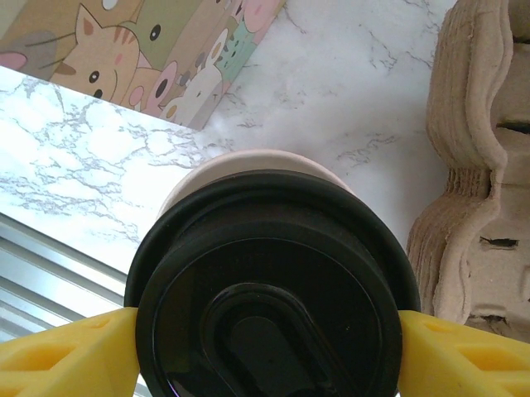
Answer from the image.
Input: To aim at the black lid at [269, 280], where should the TCP go, across and up or down? Don't use digits.
Output: right by zero centimetres, up by two centimetres
Input: Fingertips to the pulp carrier at [476, 165]: how far? Don't use digits.
Output: thirteen centimetres
Input: The black lid at [269, 280] — depth? Don't use digits.
Output: eight centimetres
